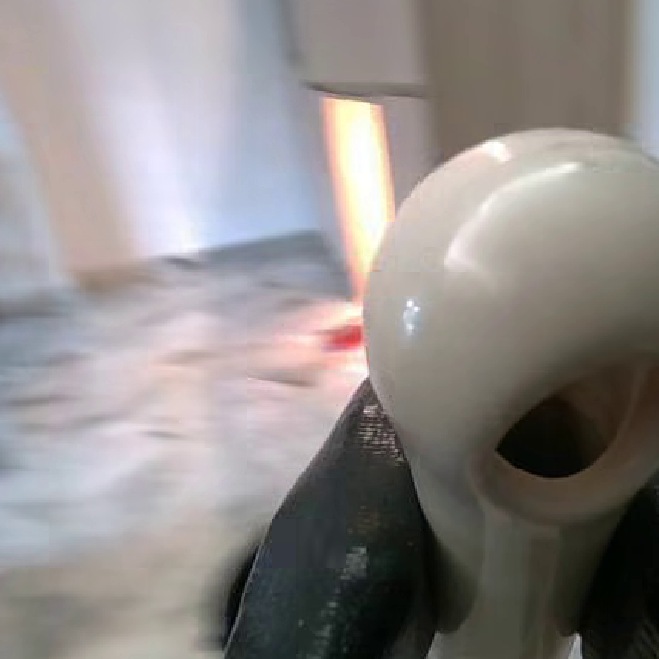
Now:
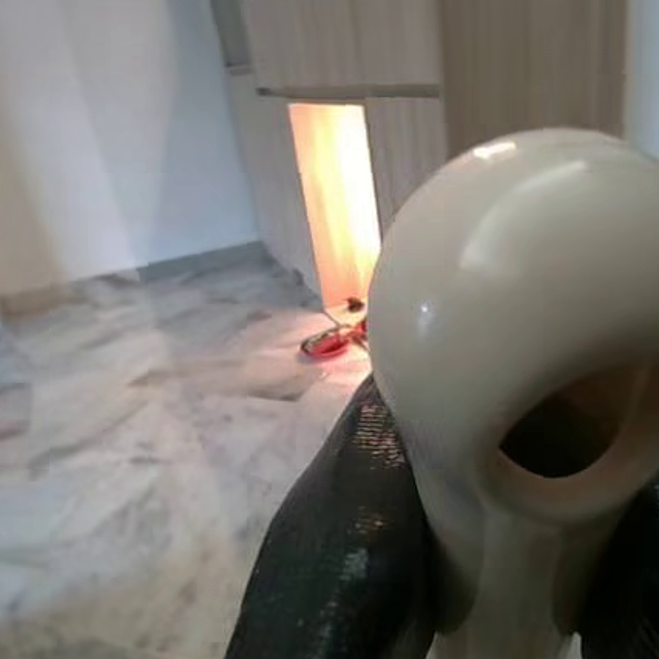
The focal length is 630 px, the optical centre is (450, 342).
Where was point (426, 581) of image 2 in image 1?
on the gripper
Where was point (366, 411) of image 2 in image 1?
on the gripper
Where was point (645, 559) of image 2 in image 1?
on the gripper
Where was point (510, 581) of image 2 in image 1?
on the gripper
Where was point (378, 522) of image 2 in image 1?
on the gripper
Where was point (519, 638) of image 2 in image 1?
on the gripper
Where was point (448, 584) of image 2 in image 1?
on the gripper
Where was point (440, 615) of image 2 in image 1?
on the gripper
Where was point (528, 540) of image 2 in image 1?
on the gripper
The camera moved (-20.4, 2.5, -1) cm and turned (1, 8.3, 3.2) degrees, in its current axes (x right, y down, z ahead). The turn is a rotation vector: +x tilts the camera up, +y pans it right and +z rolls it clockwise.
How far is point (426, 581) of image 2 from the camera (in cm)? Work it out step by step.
Same point in image 1: it moves with the camera, so can't triangulate
Depth by eye ≈ 6.5 cm
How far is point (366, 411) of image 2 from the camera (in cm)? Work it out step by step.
Same point in image 1: it moves with the camera, so can't triangulate
Depth by eye ≈ 6.9 cm
